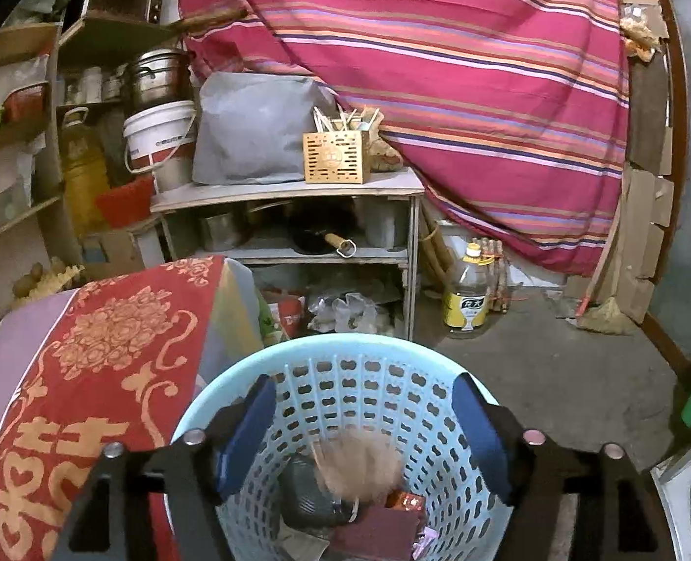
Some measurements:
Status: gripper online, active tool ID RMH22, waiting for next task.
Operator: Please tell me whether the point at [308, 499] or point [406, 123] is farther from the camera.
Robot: point [406, 123]
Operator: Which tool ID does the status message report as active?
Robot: RMH22
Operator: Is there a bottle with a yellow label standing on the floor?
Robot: Yes, there is
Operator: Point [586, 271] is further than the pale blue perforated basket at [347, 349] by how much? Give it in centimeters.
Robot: 81.0
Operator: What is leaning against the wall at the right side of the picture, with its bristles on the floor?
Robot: A broom
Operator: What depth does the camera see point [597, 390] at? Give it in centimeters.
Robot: 69.6
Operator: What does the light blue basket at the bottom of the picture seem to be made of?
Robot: It seems to be made of plastic.
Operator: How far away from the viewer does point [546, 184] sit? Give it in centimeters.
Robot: 92.6
